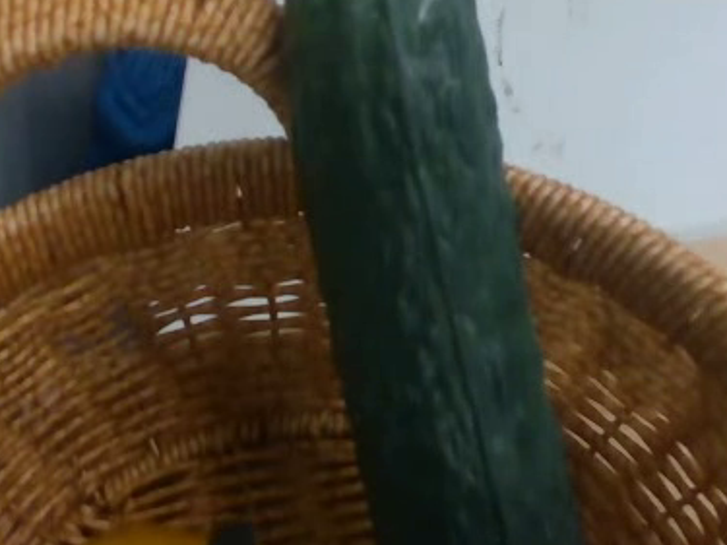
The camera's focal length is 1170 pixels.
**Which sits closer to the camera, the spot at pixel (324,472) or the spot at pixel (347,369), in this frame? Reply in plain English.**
Between the spot at pixel (347,369) and the spot at pixel (324,472), the nearer to the camera turns out to be the spot at pixel (347,369).

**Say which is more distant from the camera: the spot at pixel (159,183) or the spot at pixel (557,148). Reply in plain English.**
For the spot at pixel (159,183) versus the spot at pixel (557,148), the deeper object is the spot at pixel (557,148).

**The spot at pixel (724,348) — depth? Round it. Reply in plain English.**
The distance between the lens and the spot at pixel (724,348) is 0.24 m.

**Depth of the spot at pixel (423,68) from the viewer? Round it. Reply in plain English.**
The depth of the spot at pixel (423,68) is 0.21 m.

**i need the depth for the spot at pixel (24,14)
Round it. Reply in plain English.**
The range from the camera to the spot at pixel (24,14) is 0.22 m.

